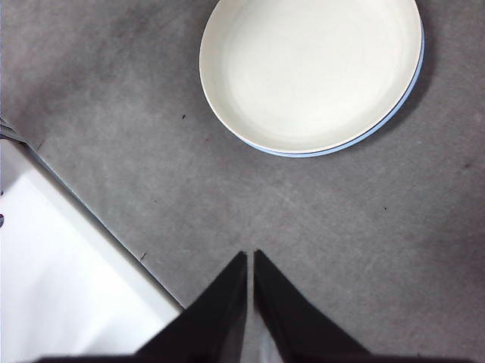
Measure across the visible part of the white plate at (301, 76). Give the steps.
Physical size ≈ 19.8 cm
Opposite edges: (201, 77), (414, 77)
Size in the image = 414 - 201 = 213 px
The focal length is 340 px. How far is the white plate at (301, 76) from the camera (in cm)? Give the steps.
Distance = focal length × physical size / size in the image = 340 × 19.8 / 213 = 31.6 cm
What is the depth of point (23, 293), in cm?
40.2
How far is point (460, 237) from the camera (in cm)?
27.0
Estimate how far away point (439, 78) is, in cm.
30.2
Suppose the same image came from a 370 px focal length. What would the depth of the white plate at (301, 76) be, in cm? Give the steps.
Distance = focal length × physical size / size in the image = 370 × 19.8 / 213 = 34.4 cm
